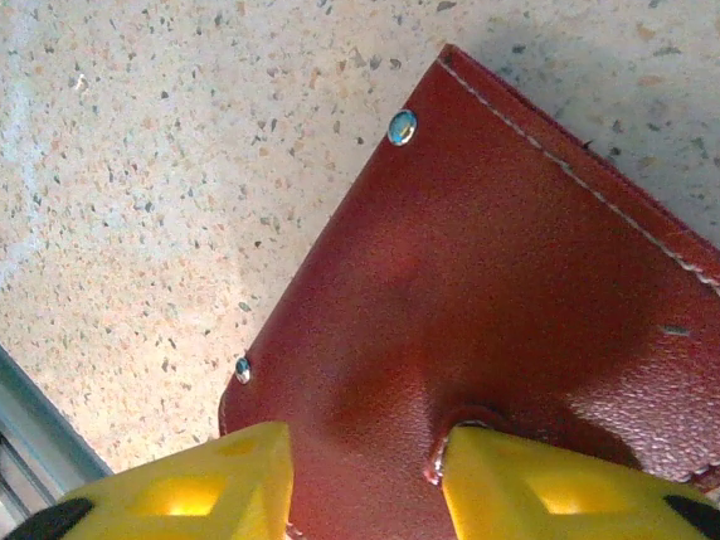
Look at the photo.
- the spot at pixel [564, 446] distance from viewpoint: 8 cm
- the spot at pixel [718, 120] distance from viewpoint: 8 cm
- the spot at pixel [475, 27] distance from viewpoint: 9 cm
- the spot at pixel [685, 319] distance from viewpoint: 7 cm
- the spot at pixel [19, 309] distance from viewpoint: 22 cm
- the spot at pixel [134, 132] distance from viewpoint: 15 cm
